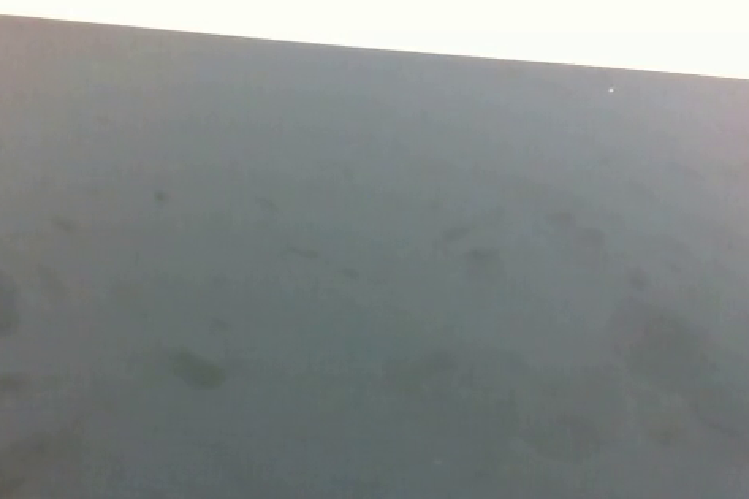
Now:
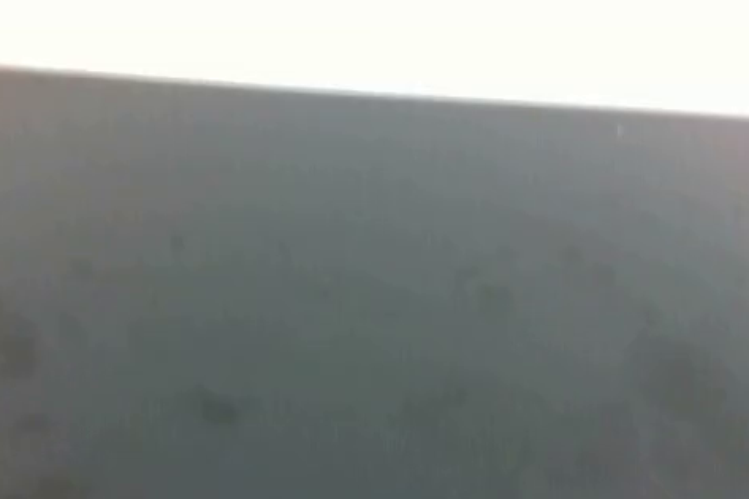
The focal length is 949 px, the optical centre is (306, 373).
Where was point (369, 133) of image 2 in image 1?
[363, 90]
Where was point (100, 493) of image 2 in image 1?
[80, 455]
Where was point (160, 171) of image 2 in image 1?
[147, 125]
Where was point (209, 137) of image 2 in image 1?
[198, 90]
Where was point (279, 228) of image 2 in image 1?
[268, 187]
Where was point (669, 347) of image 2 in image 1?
[662, 315]
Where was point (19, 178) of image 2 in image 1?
[1, 129]
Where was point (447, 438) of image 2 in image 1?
[435, 404]
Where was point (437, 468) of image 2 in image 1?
[425, 434]
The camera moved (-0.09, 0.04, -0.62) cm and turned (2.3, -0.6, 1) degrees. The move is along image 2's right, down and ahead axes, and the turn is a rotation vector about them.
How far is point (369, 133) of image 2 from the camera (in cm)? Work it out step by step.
Match in image 1: (363, 90)
Lens distortion: small
Without the rotation = (363, 90) rotated by (-2.3, 0.6, -1) degrees = (368, 130)
Parallax in y = 130 - 133 = -3 px, too small to triangulate
Estimated depth ≈ 45.3 cm
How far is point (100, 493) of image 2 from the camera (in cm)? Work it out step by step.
Match in image 1: (80, 455)
Lens distortion: small
Without the rotation = (80, 455) rotated by (-2.3, 0.6, -1) degrees = (91, 497)
Parallax in x = 91 - 100 = -9 px, too small to triangulate
Estimated depth ≈ 26.7 cm
